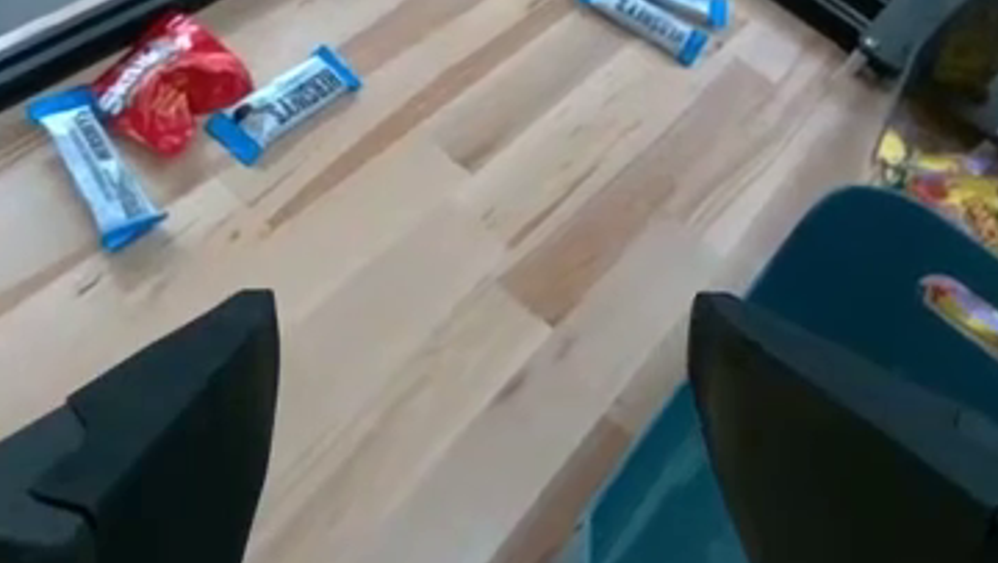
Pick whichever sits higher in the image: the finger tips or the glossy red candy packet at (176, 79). The glossy red candy packet at (176, 79).
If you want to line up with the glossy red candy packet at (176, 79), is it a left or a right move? Left.
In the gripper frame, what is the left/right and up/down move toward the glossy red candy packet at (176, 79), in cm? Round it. Left by 14 cm, down by 5 cm.
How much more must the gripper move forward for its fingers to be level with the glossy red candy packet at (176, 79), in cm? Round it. 37 cm.
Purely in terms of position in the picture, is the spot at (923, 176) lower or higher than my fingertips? Higher.
